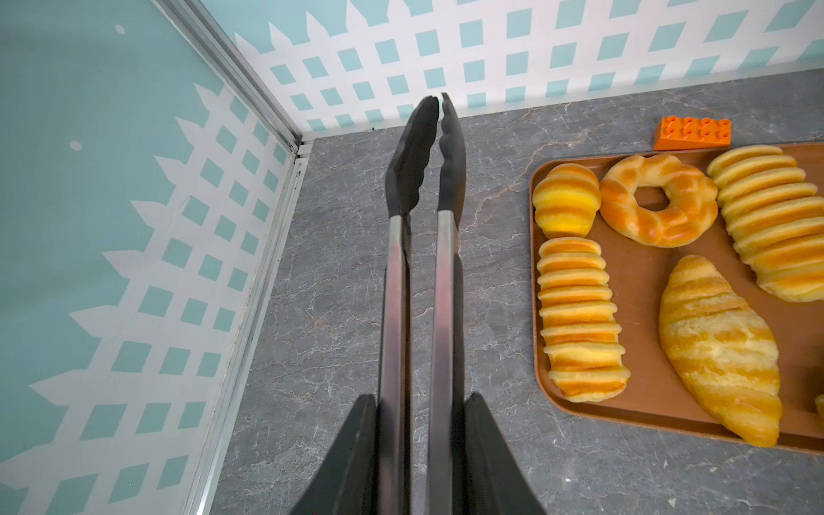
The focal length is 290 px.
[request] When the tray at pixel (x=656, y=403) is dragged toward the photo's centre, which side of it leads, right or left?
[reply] left
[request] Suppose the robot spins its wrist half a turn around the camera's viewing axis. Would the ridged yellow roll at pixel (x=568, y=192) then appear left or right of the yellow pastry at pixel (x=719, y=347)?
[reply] right
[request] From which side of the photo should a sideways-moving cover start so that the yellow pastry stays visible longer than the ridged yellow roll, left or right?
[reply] left
